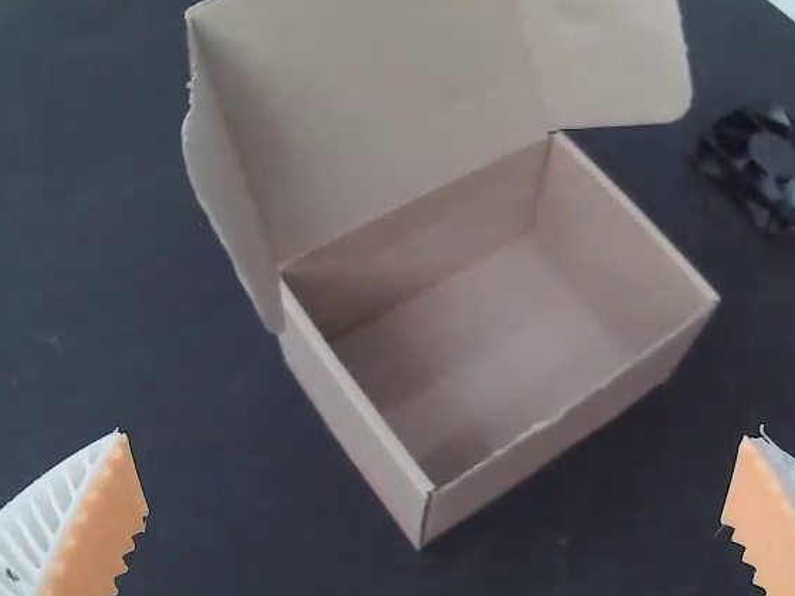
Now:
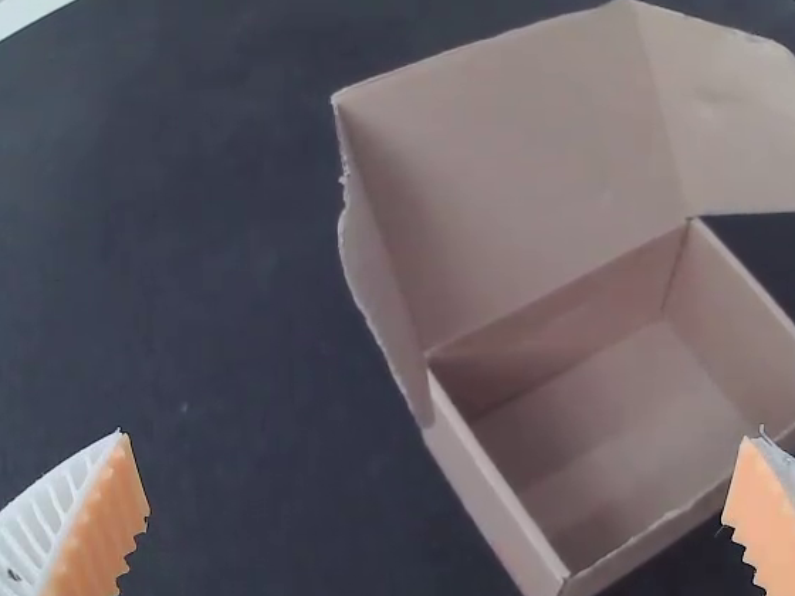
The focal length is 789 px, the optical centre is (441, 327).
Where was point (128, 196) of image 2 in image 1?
[4, 137]
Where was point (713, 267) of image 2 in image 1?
[577, 181]
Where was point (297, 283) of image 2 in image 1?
[161, 211]
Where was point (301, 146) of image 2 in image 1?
[169, 80]
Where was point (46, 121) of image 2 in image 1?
out of view
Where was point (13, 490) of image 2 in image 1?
out of view
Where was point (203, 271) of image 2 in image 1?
[73, 205]
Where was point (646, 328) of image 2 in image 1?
[511, 246]
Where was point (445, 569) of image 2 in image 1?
[312, 492]
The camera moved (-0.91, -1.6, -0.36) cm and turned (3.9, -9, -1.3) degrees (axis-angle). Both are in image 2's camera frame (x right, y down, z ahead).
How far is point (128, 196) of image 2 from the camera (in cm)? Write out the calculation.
Same point in image 1: (4, 137)
Lens distortion: too large to triangulate
Depth by eye ≈ 56.0 cm
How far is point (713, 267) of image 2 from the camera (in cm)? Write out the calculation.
Same point in image 1: (577, 181)
Lens distortion: too large to triangulate
Depth by eye ≈ 40.4 cm
